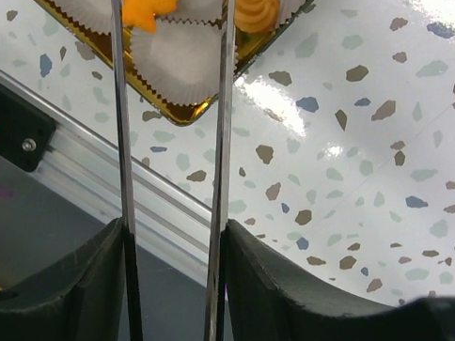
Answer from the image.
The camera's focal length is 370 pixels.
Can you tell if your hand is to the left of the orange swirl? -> Yep.
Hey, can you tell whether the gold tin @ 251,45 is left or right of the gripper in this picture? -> Right.
